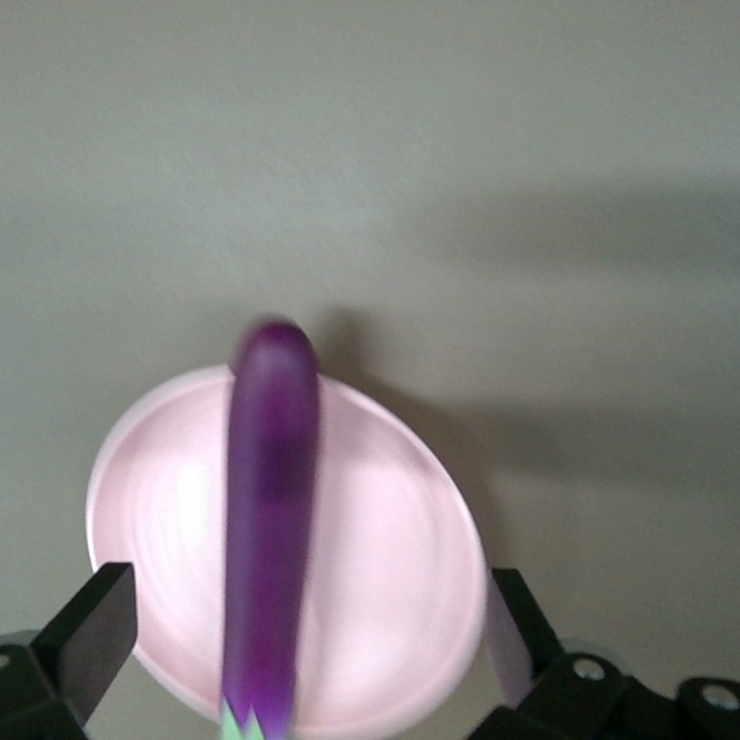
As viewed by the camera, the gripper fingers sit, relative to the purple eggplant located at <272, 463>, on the right.
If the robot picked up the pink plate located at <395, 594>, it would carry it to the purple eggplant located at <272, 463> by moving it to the left in the frame.
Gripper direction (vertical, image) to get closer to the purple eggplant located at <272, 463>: up.
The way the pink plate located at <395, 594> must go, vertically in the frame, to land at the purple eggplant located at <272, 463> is up.
